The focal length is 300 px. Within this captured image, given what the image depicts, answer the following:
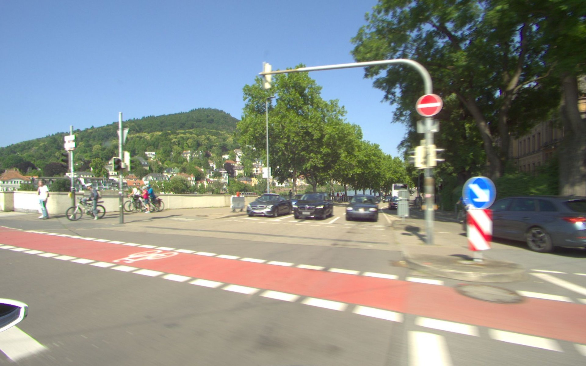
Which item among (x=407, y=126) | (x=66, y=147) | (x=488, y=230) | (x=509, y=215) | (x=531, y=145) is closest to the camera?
(x=488, y=230)

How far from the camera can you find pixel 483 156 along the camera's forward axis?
23.1 m

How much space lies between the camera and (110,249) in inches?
307

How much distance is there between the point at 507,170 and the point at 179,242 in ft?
65.0

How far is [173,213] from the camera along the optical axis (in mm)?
18246

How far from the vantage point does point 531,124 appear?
1014 inches

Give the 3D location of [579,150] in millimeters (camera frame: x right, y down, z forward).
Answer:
(12245, -1578, 12837)

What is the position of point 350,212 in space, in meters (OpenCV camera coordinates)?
(3.10, 1.23, 16.11)

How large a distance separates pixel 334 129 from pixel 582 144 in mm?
21791

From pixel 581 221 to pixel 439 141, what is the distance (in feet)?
54.8

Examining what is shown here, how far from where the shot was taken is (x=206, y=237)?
9.84m

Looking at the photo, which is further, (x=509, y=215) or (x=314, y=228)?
(x=314, y=228)

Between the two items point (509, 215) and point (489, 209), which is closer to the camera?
point (489, 209)

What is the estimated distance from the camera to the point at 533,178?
16055mm

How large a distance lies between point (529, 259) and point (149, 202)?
18.8m

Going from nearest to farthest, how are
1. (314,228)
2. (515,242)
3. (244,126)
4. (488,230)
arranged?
(488,230), (515,242), (314,228), (244,126)

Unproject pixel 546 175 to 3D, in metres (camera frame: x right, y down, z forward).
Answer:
(12.56, -0.63, 14.89)

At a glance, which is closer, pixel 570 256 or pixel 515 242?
pixel 570 256

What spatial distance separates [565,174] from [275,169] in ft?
121

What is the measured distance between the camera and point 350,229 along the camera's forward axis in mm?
12903

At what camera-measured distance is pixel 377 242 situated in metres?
9.28

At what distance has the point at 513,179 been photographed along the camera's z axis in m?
17.7

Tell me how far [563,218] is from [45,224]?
17576mm
